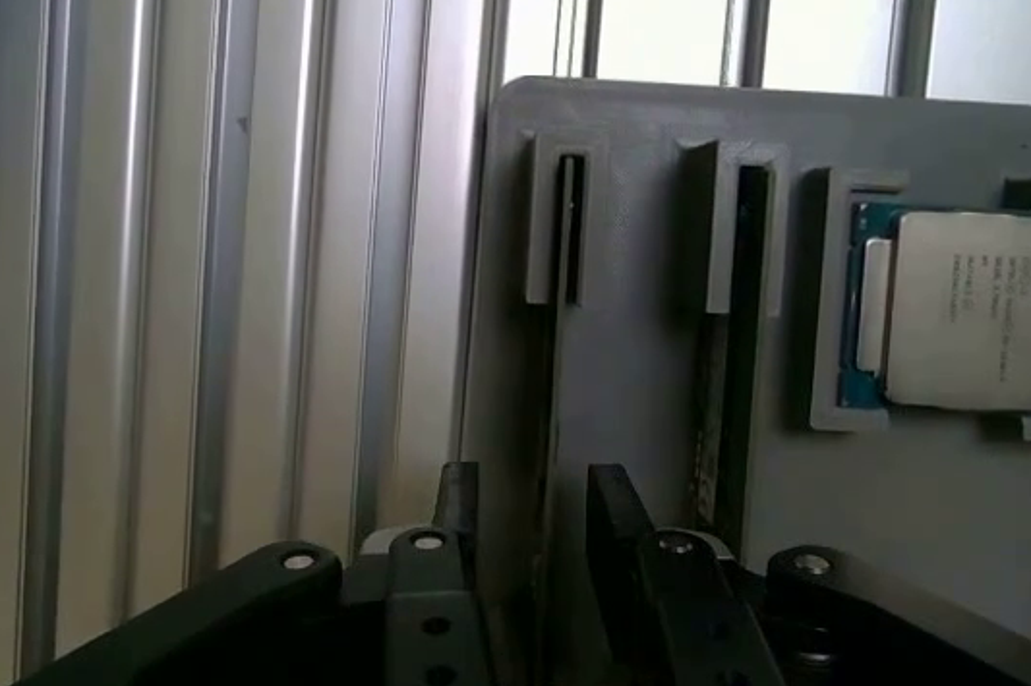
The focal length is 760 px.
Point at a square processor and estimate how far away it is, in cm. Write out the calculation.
Position in the image: (966, 310)
Edges: (960, 410), (971, 214)
Span in the image = sqrt((971 - 960)^2 + (410 - 214)^2) = 196 px
Actual span: about 4.2 cm
Depth = focal length * actual span / span in the image = 760 * 4.2 / 196 = 16.3 cm
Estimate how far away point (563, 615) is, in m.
0.17
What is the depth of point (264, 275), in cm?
18.2
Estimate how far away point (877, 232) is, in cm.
16.3
